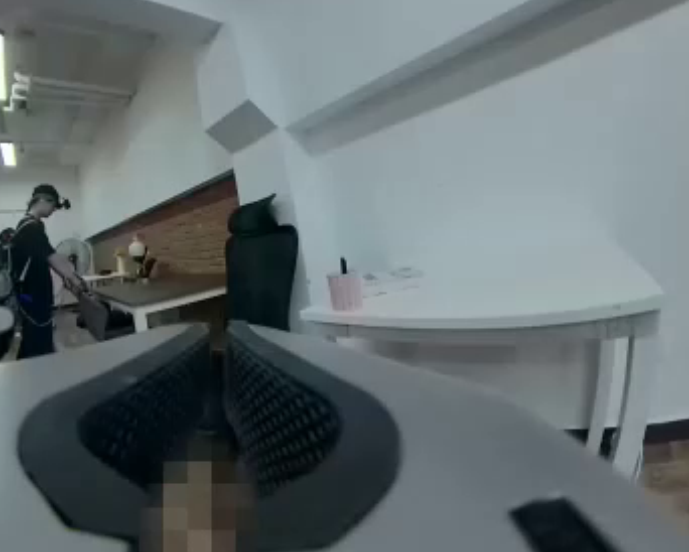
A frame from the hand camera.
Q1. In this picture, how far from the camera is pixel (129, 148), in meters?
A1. The depth is 2.572 meters.

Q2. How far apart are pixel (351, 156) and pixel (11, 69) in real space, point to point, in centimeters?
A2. Estimated: 326.2 centimeters.

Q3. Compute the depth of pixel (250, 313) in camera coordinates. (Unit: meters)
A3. I'd say 1.393 meters.

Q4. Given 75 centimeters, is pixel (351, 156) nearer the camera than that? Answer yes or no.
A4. No.

